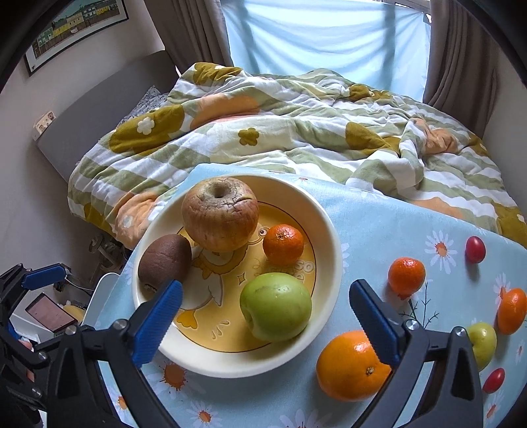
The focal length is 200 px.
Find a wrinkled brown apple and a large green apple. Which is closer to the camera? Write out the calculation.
Wrinkled brown apple: pixel (220, 211), depth ≈ 15.5 cm
Large green apple: pixel (275, 302), depth ≈ 12.4 cm
Comparison: 12.4 < 15.5
Answer: large green apple
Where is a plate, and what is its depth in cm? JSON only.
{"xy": [209, 339], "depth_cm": 15.8}
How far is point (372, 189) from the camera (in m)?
0.361
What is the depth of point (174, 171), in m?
0.593
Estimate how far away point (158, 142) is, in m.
0.661
